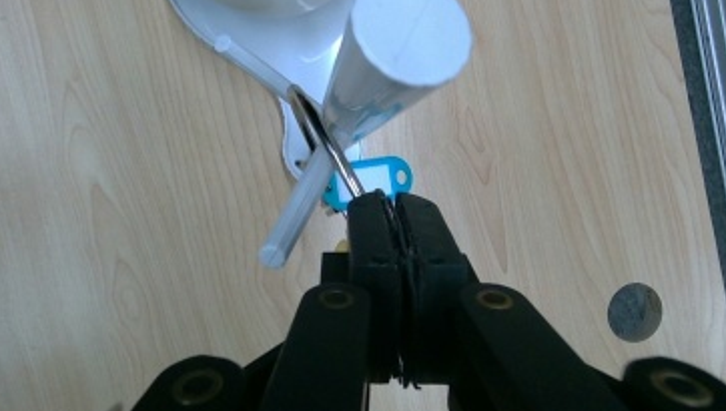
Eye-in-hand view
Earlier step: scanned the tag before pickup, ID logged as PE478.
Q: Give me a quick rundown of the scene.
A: A black gripper is closed on a shiny metal loop next to a white stand with a thick cylinder and thin rods. A blue tag with a pale label area is by the loop. It's all over a light wood-grain tabletop with a round dark spot or hole off to the right.
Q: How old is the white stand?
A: Can't tell its age from a photo.
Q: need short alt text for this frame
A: Black gripper holding a metal loop near a white stand
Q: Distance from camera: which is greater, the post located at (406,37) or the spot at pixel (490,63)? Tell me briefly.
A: The spot at pixel (490,63) lies farther out.
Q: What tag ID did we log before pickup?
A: The logged tag ID was PE478.
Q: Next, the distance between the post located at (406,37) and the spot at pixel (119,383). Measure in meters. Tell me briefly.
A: 0.337 meters or so.
